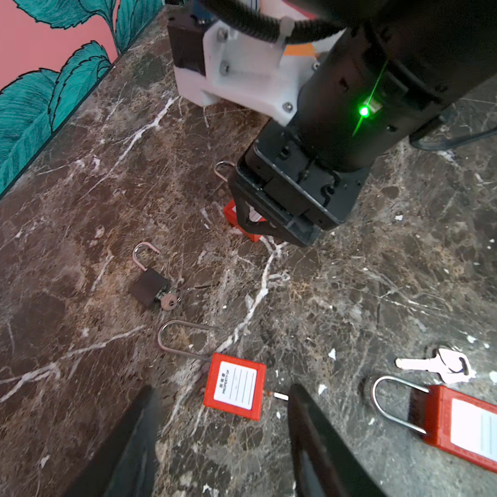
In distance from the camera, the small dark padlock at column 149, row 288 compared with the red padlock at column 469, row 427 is farther.
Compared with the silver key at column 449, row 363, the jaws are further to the left in the image.
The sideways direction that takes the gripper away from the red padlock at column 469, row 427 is left.
